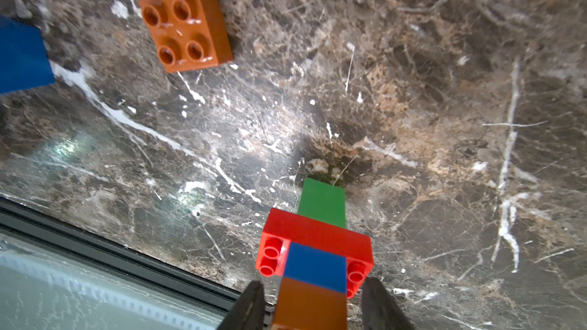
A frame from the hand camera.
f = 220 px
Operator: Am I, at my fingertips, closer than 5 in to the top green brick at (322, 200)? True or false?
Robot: true
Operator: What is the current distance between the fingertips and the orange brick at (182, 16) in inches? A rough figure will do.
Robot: It measures 5 in.
